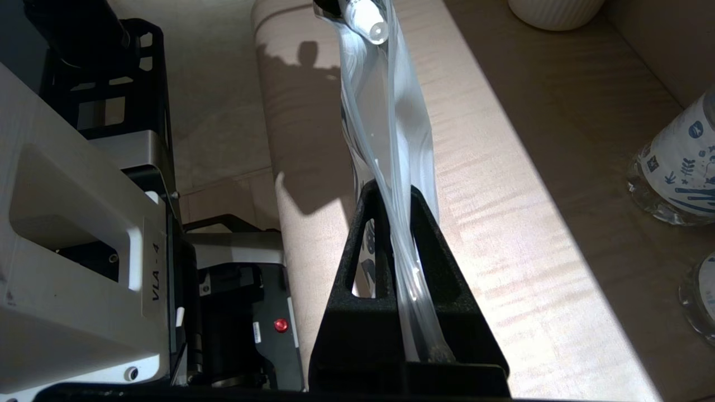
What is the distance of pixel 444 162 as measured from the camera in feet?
0.964

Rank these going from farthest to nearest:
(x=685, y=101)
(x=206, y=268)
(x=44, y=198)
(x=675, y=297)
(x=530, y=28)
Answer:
(x=206, y=268)
(x=530, y=28)
(x=685, y=101)
(x=44, y=198)
(x=675, y=297)

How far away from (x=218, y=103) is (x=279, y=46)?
1093mm

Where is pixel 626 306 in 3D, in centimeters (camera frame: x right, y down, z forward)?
(17.8, 7.1, 23.7)

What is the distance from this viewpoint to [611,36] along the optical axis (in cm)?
35.4

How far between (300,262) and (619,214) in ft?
0.793

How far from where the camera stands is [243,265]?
0.796 meters

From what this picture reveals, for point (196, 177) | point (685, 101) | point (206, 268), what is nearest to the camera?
point (685, 101)

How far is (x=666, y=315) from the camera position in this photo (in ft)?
0.766

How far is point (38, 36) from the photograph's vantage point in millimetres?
487

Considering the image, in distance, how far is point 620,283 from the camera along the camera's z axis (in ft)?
0.800

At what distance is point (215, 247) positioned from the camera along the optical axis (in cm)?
81.3

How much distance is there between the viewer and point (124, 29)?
490 millimetres

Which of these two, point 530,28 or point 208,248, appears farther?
point 208,248

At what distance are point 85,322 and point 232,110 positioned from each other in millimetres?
1193

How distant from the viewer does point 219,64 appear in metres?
1.433

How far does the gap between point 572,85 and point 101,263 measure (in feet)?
1.651

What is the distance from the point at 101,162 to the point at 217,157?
0.975 m

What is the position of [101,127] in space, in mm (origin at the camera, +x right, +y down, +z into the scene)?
(-320, -90, 442)

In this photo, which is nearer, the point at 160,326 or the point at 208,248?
the point at 160,326

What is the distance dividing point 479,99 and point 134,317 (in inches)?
13.85

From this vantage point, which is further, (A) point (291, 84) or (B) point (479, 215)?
(A) point (291, 84)

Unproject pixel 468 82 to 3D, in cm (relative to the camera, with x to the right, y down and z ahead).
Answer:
(10.1, -10.9, 33.2)
